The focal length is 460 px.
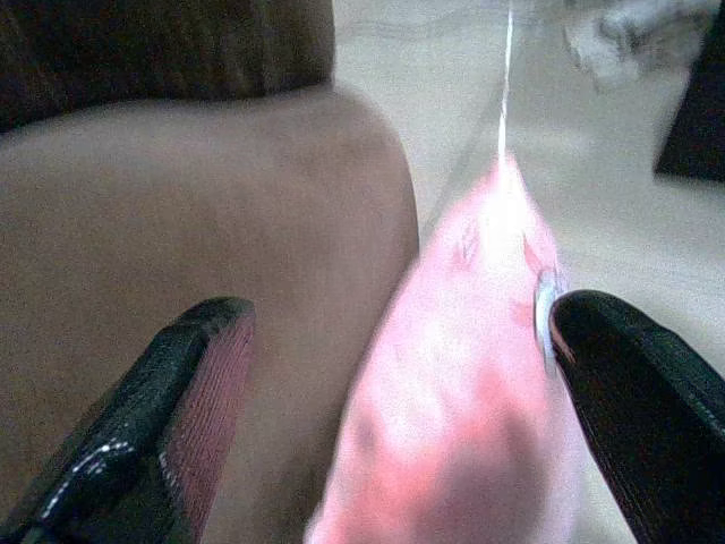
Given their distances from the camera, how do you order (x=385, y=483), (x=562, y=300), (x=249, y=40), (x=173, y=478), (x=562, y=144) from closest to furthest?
(x=173, y=478) → (x=562, y=300) → (x=385, y=483) → (x=249, y=40) → (x=562, y=144)

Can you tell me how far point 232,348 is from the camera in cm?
8.6

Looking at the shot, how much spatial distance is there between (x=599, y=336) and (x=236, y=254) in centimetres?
24.2

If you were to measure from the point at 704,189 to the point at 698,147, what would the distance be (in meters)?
0.074

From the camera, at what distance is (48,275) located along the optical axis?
0.943 feet

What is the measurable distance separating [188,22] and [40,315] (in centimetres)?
28.9

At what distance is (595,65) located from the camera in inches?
42.22

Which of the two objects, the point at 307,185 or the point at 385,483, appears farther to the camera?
the point at 307,185

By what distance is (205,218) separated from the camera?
12.29 inches

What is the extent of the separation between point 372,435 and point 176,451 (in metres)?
0.184

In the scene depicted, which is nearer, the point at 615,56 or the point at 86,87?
the point at 86,87

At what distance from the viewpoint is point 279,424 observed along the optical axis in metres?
0.245

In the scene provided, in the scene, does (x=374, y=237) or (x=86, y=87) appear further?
(x=86, y=87)

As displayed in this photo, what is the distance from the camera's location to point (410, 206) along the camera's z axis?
0.370 m

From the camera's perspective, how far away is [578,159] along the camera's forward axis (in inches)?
34.69

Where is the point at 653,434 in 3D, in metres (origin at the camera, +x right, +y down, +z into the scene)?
(0.043, 0.024, 0.069)

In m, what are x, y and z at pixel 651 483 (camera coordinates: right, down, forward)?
(0.043, 0.032, 0.069)

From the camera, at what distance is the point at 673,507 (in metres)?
0.065

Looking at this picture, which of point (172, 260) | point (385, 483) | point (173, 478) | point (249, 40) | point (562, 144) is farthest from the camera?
point (562, 144)

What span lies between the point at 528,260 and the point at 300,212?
0.510ft

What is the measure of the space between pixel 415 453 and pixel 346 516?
0.043m

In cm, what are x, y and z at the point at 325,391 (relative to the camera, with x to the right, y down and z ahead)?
(-2.2, 6.8, 26.1)

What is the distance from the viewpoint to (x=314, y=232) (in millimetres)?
310
